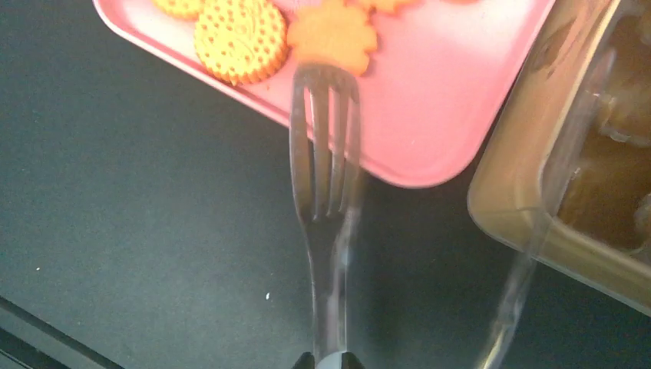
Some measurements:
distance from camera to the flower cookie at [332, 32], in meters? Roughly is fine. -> It's about 0.16 m away.
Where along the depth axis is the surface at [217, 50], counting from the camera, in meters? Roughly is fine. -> I'd say 0.17 m.
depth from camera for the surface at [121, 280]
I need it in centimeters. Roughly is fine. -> Depth: 17 cm.
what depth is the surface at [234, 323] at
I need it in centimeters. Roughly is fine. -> Somewhere near 16 cm.
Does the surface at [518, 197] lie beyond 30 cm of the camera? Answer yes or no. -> no
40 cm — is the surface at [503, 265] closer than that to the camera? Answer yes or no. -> yes
